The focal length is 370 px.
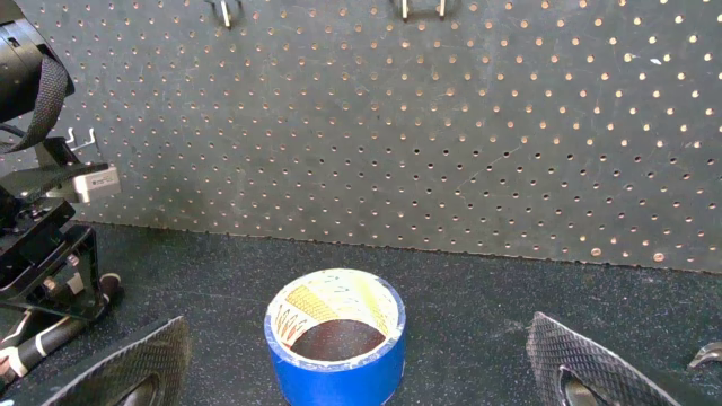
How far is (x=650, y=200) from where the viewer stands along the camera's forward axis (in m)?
0.315

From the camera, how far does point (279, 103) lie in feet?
1.132

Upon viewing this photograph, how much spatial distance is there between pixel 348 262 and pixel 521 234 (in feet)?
0.556

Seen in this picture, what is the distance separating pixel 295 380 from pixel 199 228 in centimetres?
26.3

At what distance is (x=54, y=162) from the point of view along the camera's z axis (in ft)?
0.996

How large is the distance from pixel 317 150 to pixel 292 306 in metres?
0.154

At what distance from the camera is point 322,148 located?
0.355 m

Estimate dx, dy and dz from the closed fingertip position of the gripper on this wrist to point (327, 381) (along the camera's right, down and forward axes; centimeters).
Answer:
(-1.9, 7.2, 11.6)

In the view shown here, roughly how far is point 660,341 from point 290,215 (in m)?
0.333

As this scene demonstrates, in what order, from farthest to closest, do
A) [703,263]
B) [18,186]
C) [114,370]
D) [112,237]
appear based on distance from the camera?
[112,237], [703,263], [18,186], [114,370]

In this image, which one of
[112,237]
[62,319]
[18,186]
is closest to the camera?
[18,186]

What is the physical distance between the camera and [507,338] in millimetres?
279

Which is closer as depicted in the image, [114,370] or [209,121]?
[114,370]

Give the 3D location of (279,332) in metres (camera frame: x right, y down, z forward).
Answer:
(-0.053, 0.084, 0.247)

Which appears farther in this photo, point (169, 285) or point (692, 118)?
point (169, 285)

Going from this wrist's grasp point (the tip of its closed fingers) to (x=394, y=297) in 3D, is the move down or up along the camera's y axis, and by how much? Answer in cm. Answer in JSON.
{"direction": "down", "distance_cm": 3.1}

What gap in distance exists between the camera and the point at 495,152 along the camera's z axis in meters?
0.324

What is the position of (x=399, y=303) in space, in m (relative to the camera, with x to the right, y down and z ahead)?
(0.027, 0.065, 0.247)

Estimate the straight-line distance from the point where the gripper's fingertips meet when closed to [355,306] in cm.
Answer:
19.9

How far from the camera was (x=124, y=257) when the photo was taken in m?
0.390

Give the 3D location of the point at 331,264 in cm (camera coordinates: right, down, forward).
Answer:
(-2.8, 5.7, 36.6)

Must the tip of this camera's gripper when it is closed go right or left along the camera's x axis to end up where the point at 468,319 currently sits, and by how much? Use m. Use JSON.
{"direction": "right", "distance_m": 0.088}

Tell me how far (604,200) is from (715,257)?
0.112 m

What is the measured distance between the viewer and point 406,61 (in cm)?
30.8

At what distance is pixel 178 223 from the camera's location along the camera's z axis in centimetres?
42.9

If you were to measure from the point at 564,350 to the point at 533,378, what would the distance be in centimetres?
20.2
